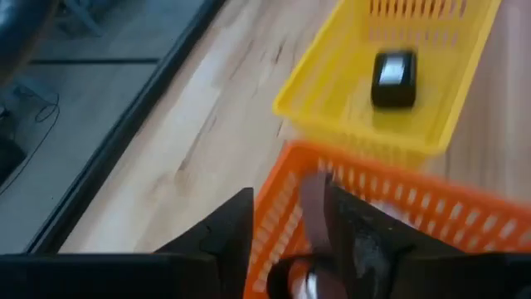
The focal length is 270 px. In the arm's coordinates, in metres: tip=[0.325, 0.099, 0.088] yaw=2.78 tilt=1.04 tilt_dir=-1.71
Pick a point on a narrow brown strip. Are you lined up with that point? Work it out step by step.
Narrow brown strip: pixel (315, 207)
Spot straight below the gripper: (323, 247)
Offset right in the picture ≈ -0.001 m
Offset up in the picture ≈ 0.021 m
Picture right, in the arm's axes = (cos(yaw), sin(yaw)) = (cos(2.78), sin(2.78)) = (-0.935, 0.354)
Picture up, in the arm's axes = (-sin(yaw), cos(yaw)) = (-0.354, -0.935)
Move = offset right × picture right + offset up × picture up = -0.001 × (-0.935, 0.354) + 0.021 × (-0.354, -0.935) = (-0.006, -0.020) m
Target = tip + move = (0.325, 0.099) + (-0.006, -0.020) = (0.319, 0.079) m
Distance to move = √((-0.006)² + (-0.020)²) = 0.021 m
Lined up (within 0.02 m)? 0.021 ≥ 0.02, so no
